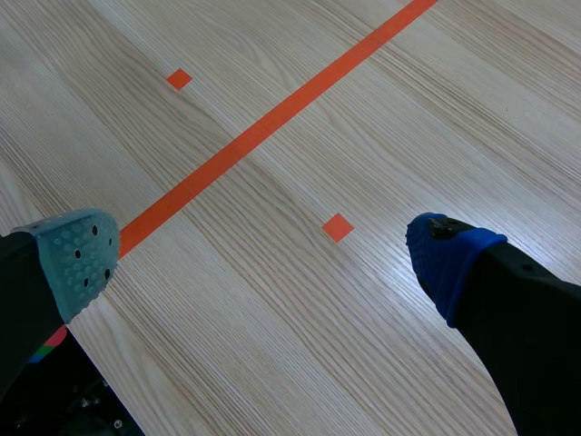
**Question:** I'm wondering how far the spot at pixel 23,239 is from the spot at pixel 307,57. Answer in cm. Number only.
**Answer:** 33.6

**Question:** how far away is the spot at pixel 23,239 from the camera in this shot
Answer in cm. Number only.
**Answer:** 8.4

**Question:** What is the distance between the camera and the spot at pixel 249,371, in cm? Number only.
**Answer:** 26.2

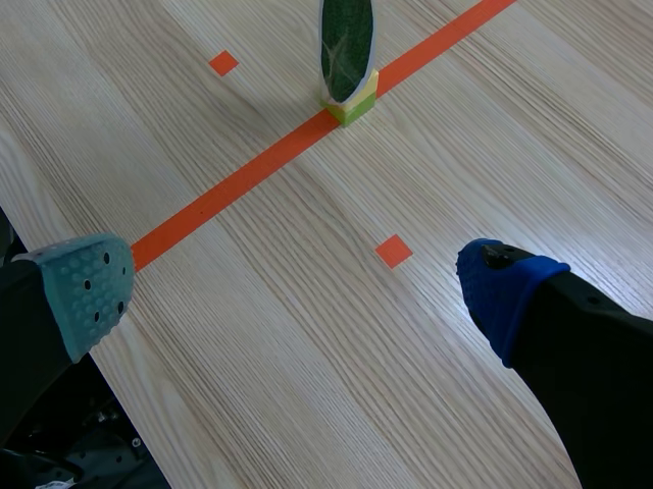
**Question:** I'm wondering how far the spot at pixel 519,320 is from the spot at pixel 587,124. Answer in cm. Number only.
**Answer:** 30.1

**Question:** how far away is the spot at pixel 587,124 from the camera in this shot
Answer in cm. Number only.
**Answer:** 31.8

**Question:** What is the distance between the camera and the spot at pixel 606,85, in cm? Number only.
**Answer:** 32.8

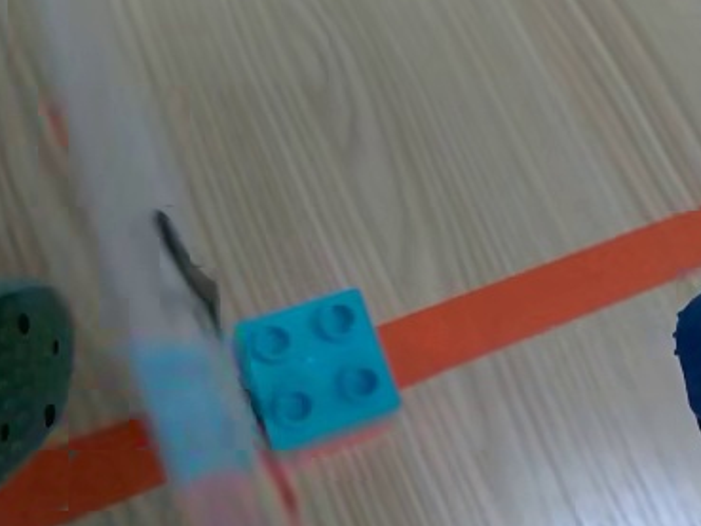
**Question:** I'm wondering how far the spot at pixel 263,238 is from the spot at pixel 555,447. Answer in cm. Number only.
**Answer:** 10.7

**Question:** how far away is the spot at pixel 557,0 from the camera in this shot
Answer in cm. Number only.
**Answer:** 26.9

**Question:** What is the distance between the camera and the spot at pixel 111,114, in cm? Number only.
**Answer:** 24.3

